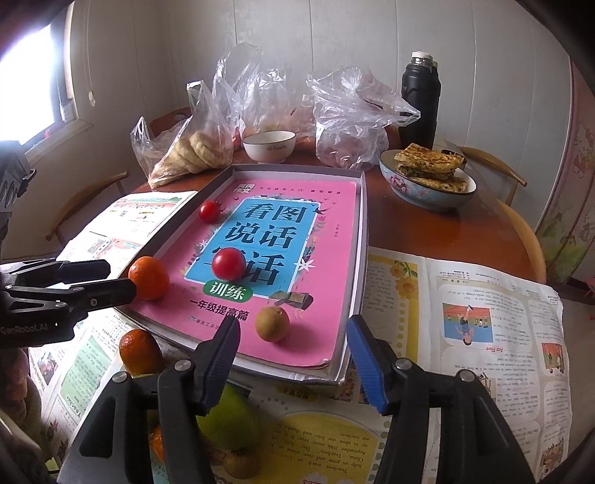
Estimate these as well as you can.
From the camera's point of view, which is nearer: pixel x=255, y=306 or pixel x=220, y=379?
Pixel x=220, y=379.

From the camera's point of view, which is nearer: pixel x=367, y=277 or pixel x=243, y=229?
Pixel x=367, y=277.

From the camera's point of view, which is nearer: pixel x=388, y=236 or pixel x=323, y=407?
Pixel x=323, y=407.

Estimate the camera's range to pixel x=358, y=212. I need it in cm.
28.4 centimetres.

